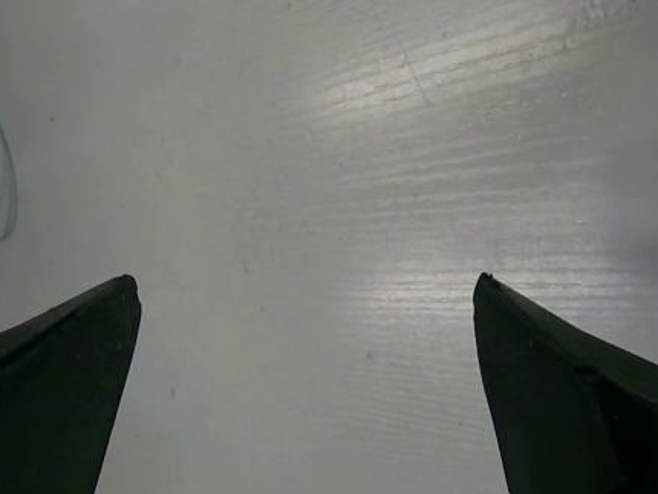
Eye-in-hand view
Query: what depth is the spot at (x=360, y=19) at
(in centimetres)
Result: 22.0
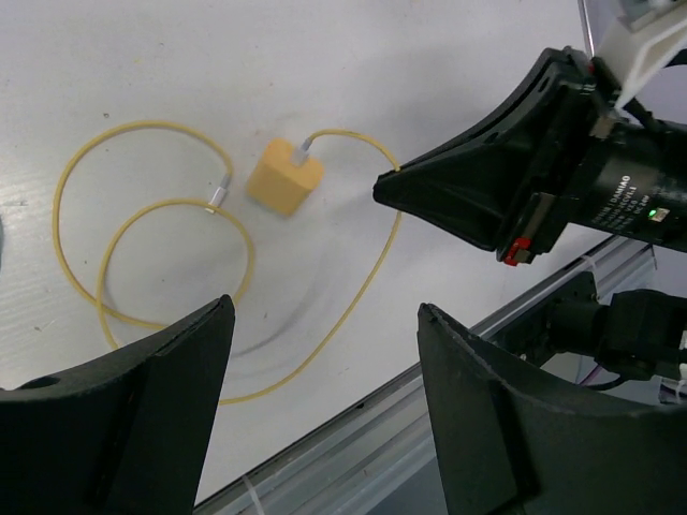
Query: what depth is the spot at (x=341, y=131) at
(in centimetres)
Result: 36.6
